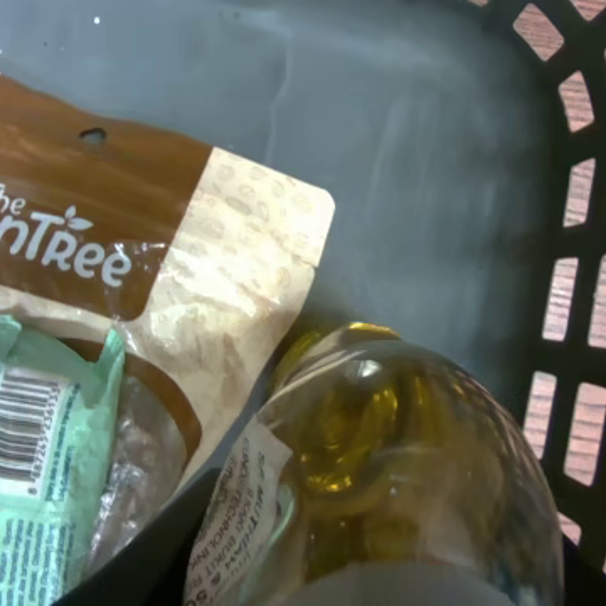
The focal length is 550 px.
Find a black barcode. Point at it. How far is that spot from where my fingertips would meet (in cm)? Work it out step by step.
Where the fingertips would meet: at (342, 497), depth ~ 9.5 cm
Black barcode: at (27, 398), depth ~ 13.0 cm
Forward = object depth - fingertip depth = 13.0 - 9.5 = 3.5 cm
Right of the fingertips ~ -7.6 cm
Down from the fingertips ~ -1.1 cm
Straight-line distance = sqrt(forward**2 + right**2 + down**2) = sqrt(3.5**2 + (-7.6)**2 + (-1.1)**2) = 8.4 cm
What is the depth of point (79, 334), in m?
0.144
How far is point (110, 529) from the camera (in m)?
0.141
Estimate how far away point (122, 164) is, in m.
0.159
